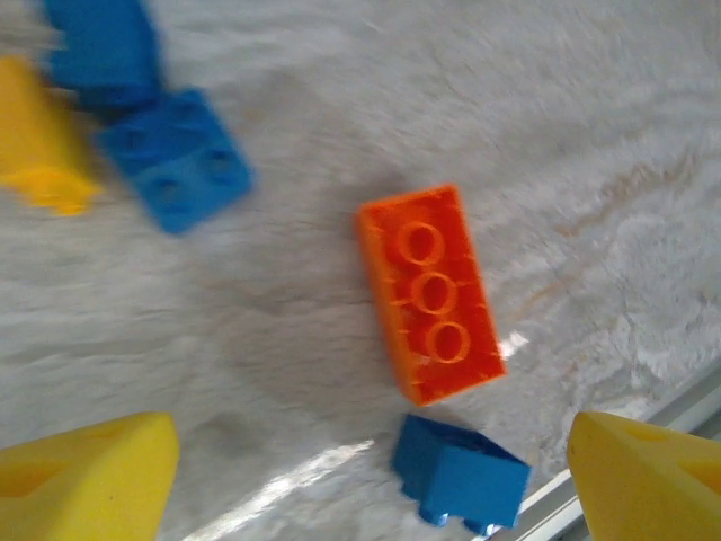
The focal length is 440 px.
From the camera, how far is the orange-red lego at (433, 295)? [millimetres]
About 142 millimetres from the camera.
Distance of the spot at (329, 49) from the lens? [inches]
Around 6.1 inches.
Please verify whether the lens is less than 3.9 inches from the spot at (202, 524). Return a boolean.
false
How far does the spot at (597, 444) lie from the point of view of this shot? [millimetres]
About 82 millimetres.
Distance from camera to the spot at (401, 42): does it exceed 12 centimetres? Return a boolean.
true
